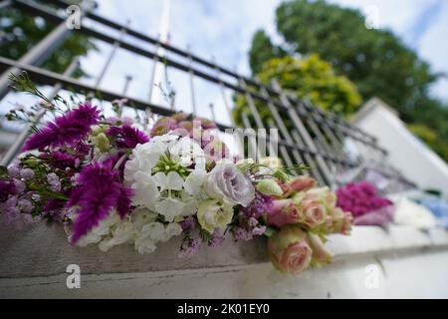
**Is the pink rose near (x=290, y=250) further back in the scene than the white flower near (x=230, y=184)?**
yes

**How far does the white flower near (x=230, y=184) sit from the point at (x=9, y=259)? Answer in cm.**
24.3 cm

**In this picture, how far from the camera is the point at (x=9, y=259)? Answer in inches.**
12.5 in

